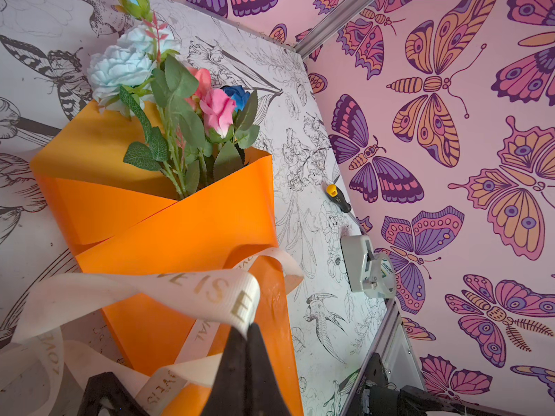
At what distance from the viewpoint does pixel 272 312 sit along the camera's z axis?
29.6 centimetres

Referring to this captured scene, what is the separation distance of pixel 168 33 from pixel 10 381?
13.01 inches

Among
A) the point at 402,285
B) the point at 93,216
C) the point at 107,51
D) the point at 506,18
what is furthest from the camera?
the point at 402,285

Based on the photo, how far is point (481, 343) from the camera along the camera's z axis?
65.3 centimetres

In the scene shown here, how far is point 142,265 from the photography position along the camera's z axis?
187mm

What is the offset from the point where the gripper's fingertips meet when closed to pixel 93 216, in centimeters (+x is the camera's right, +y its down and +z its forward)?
(-12.8, -4.3, 6.8)

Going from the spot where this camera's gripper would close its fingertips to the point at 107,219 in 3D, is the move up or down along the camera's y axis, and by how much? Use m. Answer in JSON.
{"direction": "up", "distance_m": 0.040}

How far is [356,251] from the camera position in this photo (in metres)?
0.560

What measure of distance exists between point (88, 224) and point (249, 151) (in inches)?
9.64

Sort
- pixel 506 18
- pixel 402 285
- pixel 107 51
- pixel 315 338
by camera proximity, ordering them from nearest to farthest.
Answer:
1. pixel 107 51
2. pixel 315 338
3. pixel 506 18
4. pixel 402 285

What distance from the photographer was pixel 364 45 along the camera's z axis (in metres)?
0.634

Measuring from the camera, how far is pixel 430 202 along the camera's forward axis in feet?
2.092

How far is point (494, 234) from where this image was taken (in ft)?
1.930

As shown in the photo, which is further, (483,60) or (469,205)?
(469,205)

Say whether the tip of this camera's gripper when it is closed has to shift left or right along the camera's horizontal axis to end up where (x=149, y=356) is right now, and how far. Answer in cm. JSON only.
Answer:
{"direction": "left", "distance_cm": 9.1}

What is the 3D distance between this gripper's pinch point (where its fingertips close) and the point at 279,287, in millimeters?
225

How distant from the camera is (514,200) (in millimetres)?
559

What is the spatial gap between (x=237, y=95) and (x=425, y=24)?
0.503m

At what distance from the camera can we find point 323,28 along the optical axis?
0.653 metres

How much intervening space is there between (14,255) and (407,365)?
0.852 metres

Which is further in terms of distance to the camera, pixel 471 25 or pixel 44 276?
pixel 471 25

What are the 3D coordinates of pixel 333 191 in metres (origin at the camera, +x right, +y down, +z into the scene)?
(0.124, -0.037, 0.565)

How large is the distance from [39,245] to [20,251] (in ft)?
0.040

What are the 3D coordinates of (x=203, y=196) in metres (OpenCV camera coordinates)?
(-0.085, -0.012, 0.253)

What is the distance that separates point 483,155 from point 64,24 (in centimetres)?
75.5

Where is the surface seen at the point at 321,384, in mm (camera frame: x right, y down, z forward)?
(69, 277, 412)

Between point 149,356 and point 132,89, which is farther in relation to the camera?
point 132,89
